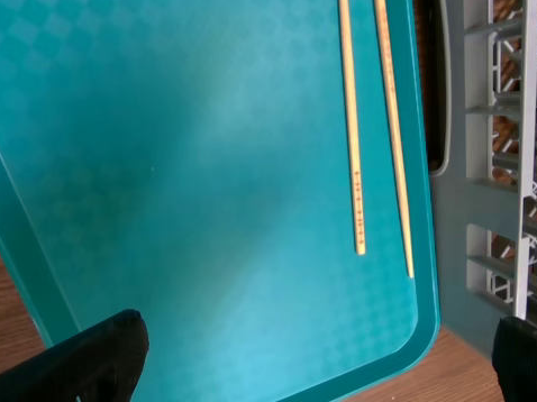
What forward distance along the tool axis separates the fingertips from the stick at (346, 35)? (Unit: centimetres) Roughly is fine. Digits only. 22
In this wrist-cam shot, is the stick at (346, 35) on the left or the right side of the fingers? right
